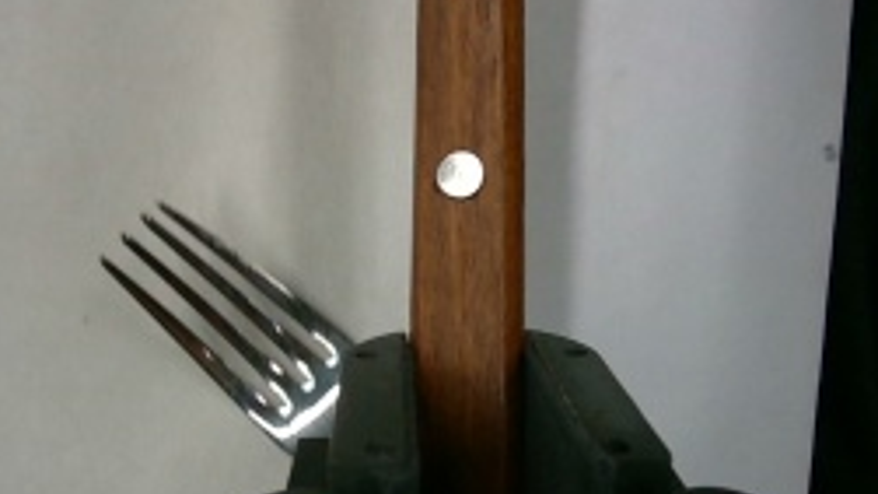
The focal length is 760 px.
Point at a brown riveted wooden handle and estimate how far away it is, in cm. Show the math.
Pixel: (466, 229)
Opposite edges: (414, 283), (519, 284)
Apparent span = sqrt((519 - 414)^2 + (284 - 283)^2) = 105 px
Actual span: about 1.2 cm
Distance = focal length * actual span / apparent span = 760 * 1.2 / 105 = 8.7 cm
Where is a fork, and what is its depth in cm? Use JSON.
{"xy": [285, 401], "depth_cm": 14.7}
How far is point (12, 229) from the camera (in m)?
0.153
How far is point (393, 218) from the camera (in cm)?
14.9
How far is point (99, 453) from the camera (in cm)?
14.9
